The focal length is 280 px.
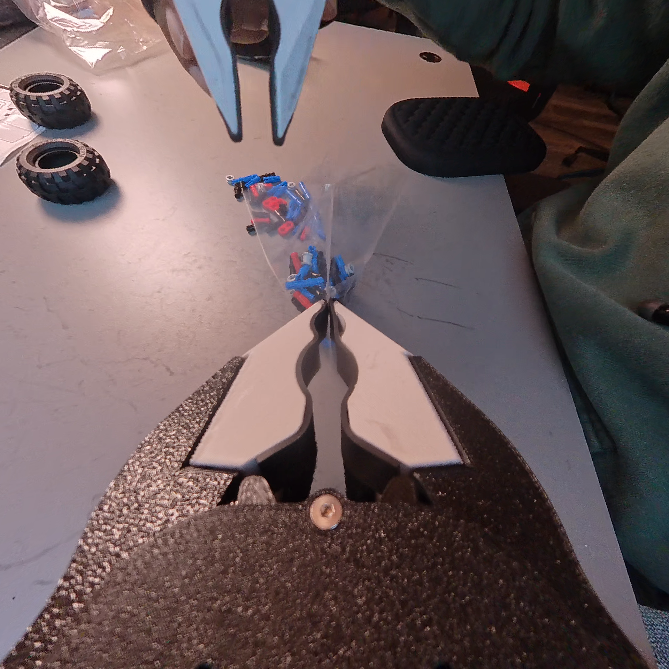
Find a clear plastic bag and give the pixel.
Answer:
[325,253]

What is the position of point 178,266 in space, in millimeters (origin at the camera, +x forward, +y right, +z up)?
(208, -116, 50)

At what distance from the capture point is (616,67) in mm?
260

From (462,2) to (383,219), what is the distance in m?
0.18

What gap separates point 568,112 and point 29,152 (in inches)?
122.27

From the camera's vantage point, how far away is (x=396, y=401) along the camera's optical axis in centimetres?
8.0

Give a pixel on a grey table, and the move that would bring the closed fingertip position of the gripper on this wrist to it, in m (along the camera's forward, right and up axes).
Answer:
(127, 307), offset (0.036, -0.139, 0.003)

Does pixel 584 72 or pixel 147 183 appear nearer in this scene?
pixel 147 183

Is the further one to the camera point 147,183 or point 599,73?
point 599,73

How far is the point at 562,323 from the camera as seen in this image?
199mm

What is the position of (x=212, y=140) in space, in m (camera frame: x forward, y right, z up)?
(0.284, -0.124, 0.196)

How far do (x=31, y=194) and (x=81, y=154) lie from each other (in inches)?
2.18

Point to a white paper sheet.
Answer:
[10,127]

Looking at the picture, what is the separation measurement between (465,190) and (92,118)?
38.2 cm

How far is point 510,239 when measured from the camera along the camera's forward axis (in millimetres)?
262

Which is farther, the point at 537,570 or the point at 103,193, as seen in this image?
the point at 103,193

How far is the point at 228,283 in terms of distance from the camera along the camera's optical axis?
0.678 feet

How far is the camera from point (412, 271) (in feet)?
0.76

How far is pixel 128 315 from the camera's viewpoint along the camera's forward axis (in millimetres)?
185

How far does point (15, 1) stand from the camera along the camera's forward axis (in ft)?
1.03
